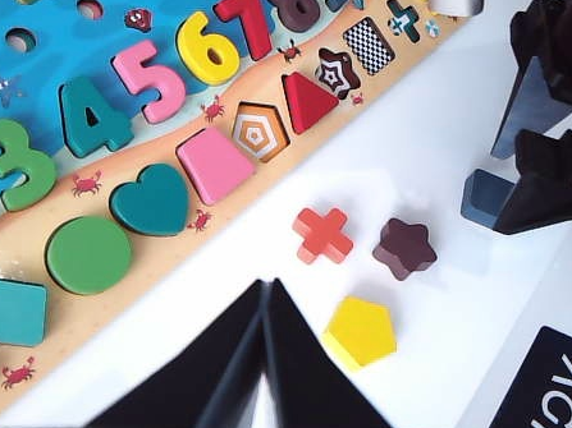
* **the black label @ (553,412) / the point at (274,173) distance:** 9 inches
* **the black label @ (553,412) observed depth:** 14 inches
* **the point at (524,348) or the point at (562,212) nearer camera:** the point at (562,212)
